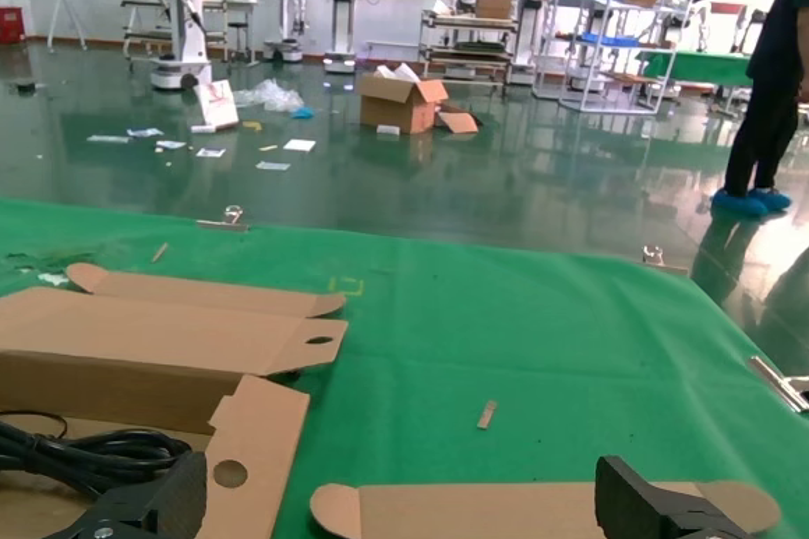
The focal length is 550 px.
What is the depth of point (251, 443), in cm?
32.9
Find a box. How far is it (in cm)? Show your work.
Location: (398, 104)
Edges: (361, 101), (434, 107)
Size in pixels = sqrt((434 - 361)^2 + (107 - 101)^2) = 73 px
True size ≈ 55.2 cm
Distance from the camera = focal length * true size / size in pixels = 550 * 55.2 / 73 = 415.9 cm
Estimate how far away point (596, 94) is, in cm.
518.5
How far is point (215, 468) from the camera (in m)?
0.308
